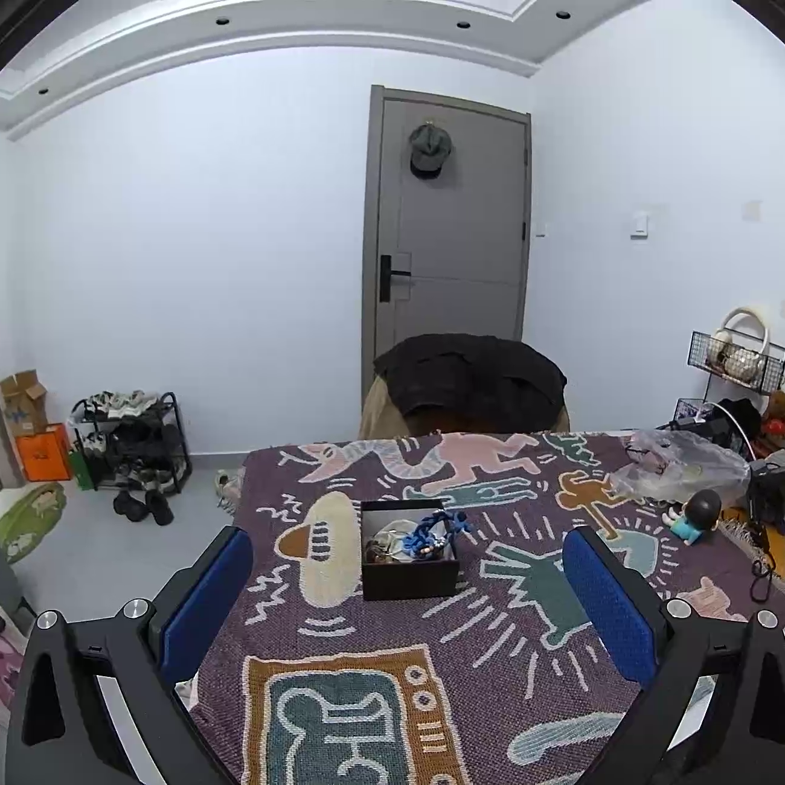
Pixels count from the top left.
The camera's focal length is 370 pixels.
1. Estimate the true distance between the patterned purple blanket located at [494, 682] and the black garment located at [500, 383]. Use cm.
72.0 cm
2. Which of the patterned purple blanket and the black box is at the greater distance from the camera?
the black box
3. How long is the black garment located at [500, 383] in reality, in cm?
49.0 cm
